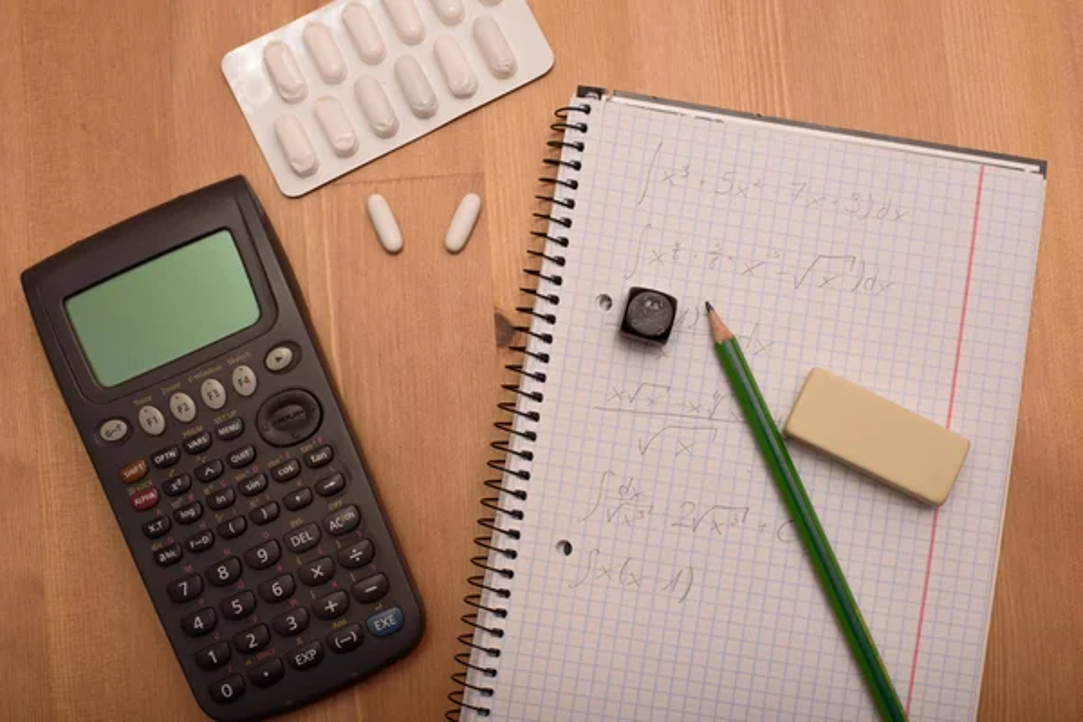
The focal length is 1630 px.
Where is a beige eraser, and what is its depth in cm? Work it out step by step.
Position in the image: (878, 437)
Edge pixels: (798, 398), (957, 475)
Size in pixels = sqrt((957 - 798)**2 + (475 - 398)**2) = 177 px
Real size ~ 6.0 cm
Depth = focal length * real size / size in pixels = 1630 * 6.0 / 177 = 55.3 cm
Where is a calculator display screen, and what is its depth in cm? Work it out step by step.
Position in the image: (163, 309)
Edge pixels: (80, 345), (246, 273)
Size in pixels = sqrt((246 - 80)**2 + (345 - 273)**2) = 181 px
Real size ~ 6.3 cm
Depth = focal length * real size / size in pixels = 1630 * 6.3 / 181 = 56.7 cm
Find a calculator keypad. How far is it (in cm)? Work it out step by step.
Position in the image: (235, 547)
Edge pixels: (203, 381), (304, 670)
Size in pixels = sqrt((304 - 203)**2 + (670 - 381)**2) = 306 px
Real size ~ 10.5 cm
Depth = focal length * real size / size in pixels = 1630 * 10.5 / 306 = 55.9 cm
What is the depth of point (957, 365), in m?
0.565
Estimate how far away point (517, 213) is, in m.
0.582
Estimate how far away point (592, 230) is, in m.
0.570
